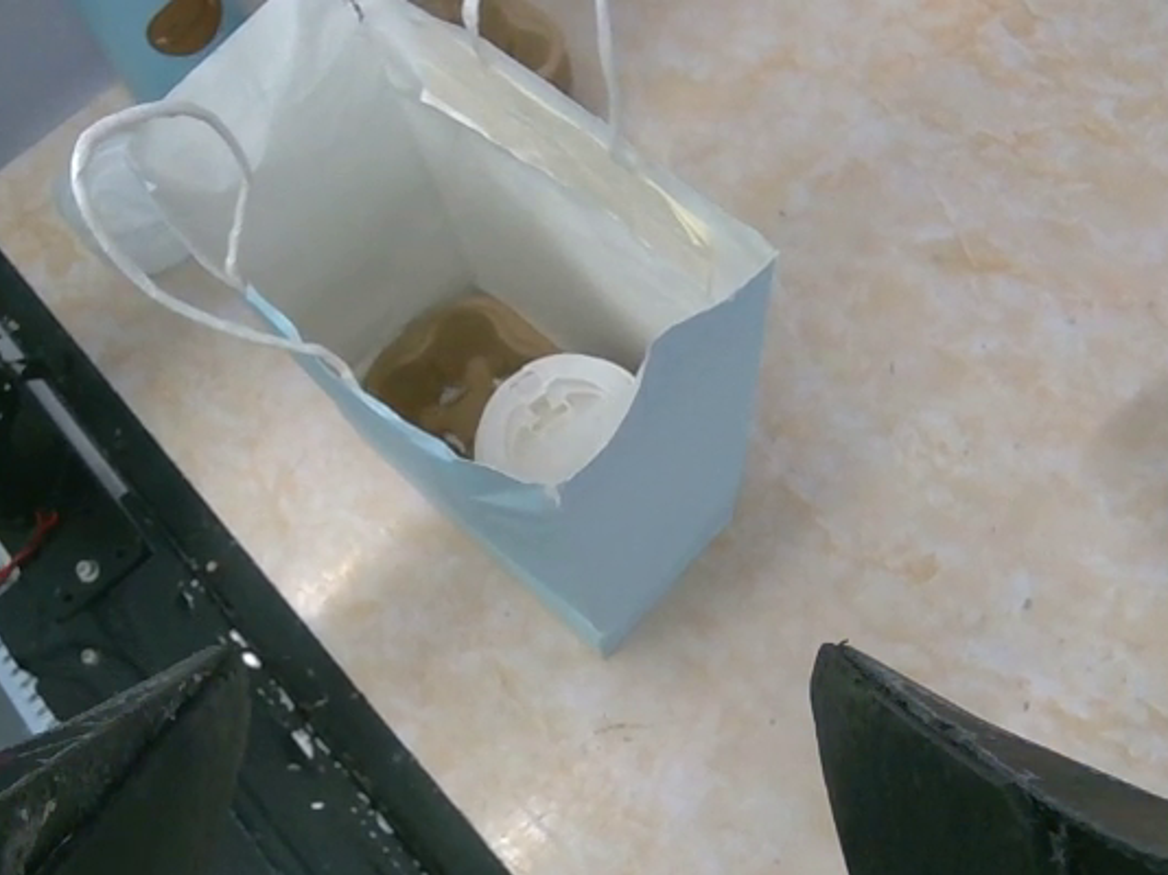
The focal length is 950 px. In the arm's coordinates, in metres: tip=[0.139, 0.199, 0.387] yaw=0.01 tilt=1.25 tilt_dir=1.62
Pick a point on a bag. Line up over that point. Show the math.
Bag: pixel (377, 176)
Going straight down, the gripper lands at: (617, 832)
Offset right in the image ≈ -0.101 m
Offset up in the image ≈ 0.282 m
Image right, in the arm's axes = (cos(yaw), sin(yaw)) = (cos(0.01), sin(0.01)) = (1.000, 0.010)
Image up, in the arm's axes = (-sin(yaw), cos(yaw)) = (-0.010, 1.000)
Move = offset right × image right + offset up × image up = -0.101 × (1.000, 0.010) + 0.282 × (-0.010, 1.000) = (-0.104, 0.281) m
New position = tip + move = (0.139, 0.199) + (-0.104, 0.281) = (0.035, 0.480) m
Length of the move = √((-0.104)² + 0.281²) = 0.300 m
Lined up to begin with (within 0.02 m)? 0.300 ≥ 0.02, so no
